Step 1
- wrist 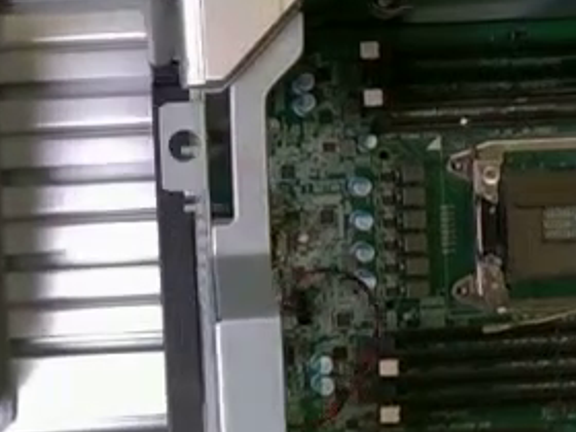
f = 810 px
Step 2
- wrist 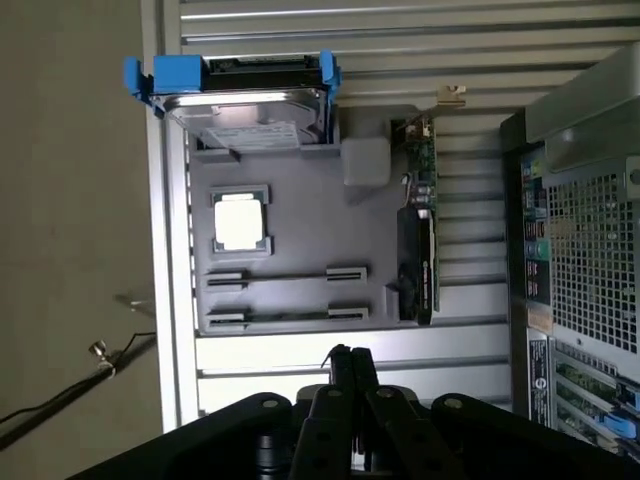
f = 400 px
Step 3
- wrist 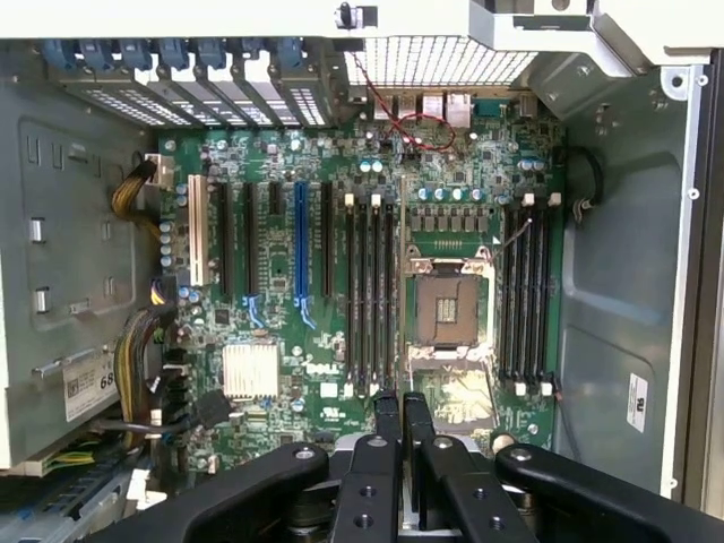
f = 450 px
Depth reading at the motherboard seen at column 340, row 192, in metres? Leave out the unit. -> 0.352
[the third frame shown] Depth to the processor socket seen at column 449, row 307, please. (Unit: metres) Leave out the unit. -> 0.357
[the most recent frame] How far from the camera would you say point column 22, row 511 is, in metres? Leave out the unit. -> 0.281
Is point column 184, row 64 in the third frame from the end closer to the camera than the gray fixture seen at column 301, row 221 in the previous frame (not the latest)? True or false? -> true
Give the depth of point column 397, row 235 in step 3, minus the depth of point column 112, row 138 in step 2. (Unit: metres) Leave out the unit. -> -0.887
